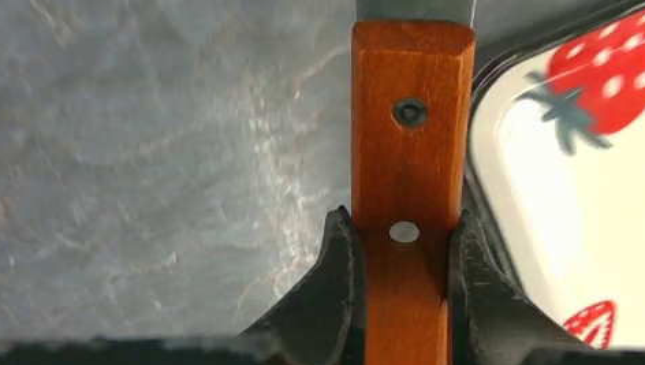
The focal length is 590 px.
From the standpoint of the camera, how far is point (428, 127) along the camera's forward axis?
116 mm

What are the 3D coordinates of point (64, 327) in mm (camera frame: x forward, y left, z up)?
(317, 123, -70)

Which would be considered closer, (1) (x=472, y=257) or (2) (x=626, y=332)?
(1) (x=472, y=257)

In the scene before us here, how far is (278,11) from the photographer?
27.3 centimetres

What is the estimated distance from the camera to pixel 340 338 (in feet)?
0.254

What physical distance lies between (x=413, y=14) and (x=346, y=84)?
0.551ft

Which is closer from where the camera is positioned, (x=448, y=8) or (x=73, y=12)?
(x=448, y=8)

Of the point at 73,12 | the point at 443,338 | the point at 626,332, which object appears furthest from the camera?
the point at 626,332

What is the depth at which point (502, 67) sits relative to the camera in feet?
0.870

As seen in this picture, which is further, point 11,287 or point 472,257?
point 11,287

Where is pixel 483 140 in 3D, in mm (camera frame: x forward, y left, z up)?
(275, -77, 20)

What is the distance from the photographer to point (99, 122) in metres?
0.291

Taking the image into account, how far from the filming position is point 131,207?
0.984 feet

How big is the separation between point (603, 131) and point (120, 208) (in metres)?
0.236

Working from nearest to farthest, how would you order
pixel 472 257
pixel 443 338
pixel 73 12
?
pixel 443 338 → pixel 472 257 → pixel 73 12

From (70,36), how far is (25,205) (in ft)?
0.271

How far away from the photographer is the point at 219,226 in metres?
0.300

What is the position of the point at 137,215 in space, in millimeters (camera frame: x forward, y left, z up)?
(301, 86, -15)

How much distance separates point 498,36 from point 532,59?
0.78 inches

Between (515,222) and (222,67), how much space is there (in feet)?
0.523

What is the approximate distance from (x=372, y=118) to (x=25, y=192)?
23.5 centimetres

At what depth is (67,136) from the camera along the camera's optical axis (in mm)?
293

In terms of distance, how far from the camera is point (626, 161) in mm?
277
